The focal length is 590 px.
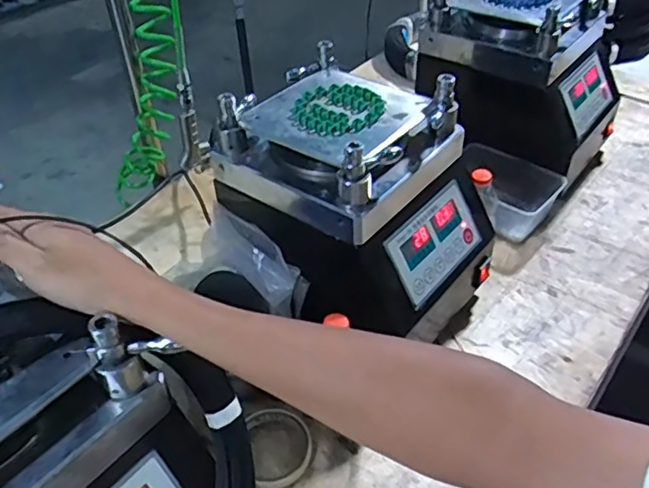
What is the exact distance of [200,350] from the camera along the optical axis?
394 millimetres

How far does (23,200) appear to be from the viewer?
2419 millimetres

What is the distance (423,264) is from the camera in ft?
2.181

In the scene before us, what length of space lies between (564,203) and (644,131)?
293mm

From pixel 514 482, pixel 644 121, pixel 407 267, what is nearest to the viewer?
pixel 514 482

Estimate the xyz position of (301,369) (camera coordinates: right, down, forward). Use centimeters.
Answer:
(-1.4, 8.0, 37.3)

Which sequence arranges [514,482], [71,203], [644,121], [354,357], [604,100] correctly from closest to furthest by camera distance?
[514,482]
[354,357]
[604,100]
[644,121]
[71,203]

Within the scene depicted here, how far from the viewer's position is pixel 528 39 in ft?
2.742

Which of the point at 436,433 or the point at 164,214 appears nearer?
the point at 436,433

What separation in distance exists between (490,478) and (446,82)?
0.453m

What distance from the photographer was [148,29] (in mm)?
896

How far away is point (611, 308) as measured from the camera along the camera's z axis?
0.788m

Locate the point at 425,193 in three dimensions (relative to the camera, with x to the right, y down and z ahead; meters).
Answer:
(0.133, -0.066, 0.774)

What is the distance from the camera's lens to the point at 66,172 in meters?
2.403

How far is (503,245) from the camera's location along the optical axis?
0.875 metres

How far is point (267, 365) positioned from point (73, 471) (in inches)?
6.08

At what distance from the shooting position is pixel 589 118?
2.996 feet

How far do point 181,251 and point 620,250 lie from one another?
66.1cm

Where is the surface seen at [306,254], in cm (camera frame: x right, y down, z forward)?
(-2.0, 1.2, 67.2)

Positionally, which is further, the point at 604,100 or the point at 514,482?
the point at 604,100

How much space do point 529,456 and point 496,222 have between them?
594mm

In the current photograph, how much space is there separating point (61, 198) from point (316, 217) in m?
2.092

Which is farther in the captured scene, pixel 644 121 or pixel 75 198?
pixel 75 198
